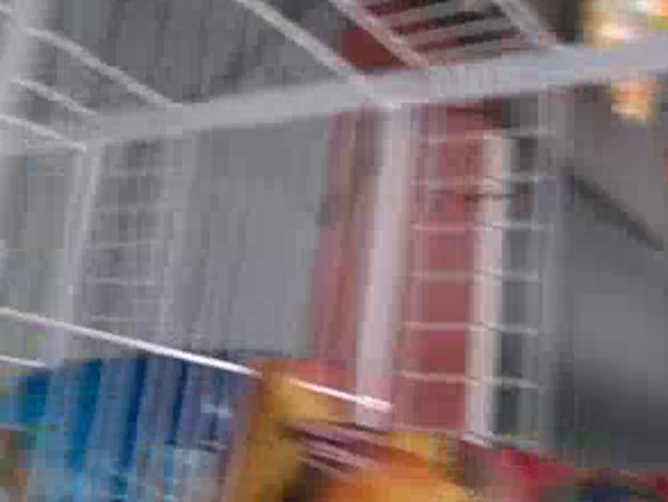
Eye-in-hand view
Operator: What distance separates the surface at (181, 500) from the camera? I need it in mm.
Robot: 453 mm
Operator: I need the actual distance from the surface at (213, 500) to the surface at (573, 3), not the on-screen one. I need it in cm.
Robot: 107.6 cm
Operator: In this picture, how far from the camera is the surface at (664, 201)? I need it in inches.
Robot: 65.9 in
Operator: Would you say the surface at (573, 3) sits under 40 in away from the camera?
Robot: No
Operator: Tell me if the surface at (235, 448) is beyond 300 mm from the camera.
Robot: Yes
